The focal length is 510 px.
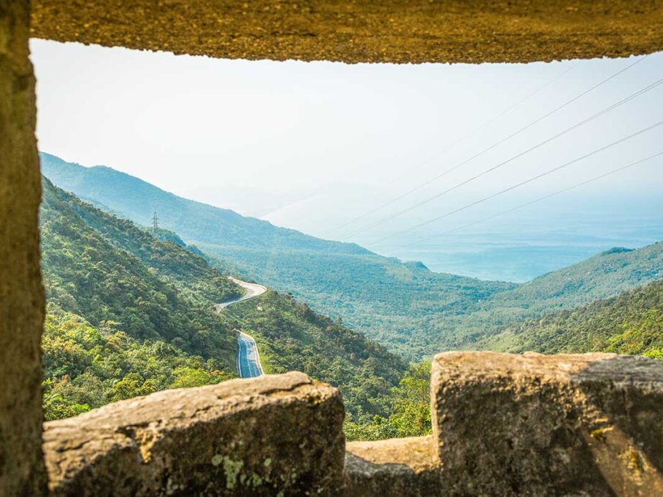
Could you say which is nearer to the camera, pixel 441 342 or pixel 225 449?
pixel 225 449

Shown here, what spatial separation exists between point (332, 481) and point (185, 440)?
808 mm

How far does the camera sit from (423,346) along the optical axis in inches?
3110

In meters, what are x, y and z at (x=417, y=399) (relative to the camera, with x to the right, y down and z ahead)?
(5.50, 9.65, 32.54)

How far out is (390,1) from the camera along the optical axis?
204 centimetres

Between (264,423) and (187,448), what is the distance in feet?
1.19

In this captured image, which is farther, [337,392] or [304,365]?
[304,365]

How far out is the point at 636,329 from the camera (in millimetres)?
27009

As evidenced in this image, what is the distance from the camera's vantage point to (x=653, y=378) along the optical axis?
273 cm

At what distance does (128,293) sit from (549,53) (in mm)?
35854

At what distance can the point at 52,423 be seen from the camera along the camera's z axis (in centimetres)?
223

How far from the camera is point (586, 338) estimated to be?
33085 mm

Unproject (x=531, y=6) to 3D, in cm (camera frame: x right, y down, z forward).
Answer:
(83, -100, 211)

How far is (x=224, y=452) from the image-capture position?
91.9 inches

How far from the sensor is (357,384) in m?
40.8

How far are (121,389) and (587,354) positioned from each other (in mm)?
19703

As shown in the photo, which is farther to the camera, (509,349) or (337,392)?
(509,349)

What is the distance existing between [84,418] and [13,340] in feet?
2.56

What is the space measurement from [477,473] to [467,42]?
227cm

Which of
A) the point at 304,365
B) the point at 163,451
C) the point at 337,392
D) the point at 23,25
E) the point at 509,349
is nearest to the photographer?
the point at 23,25

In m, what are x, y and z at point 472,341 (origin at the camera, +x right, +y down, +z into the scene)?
(18.70, 12.34, 67.67)

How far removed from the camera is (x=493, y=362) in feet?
9.75

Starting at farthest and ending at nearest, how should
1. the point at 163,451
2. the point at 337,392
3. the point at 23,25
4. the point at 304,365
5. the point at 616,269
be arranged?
the point at 616,269, the point at 304,365, the point at 337,392, the point at 163,451, the point at 23,25
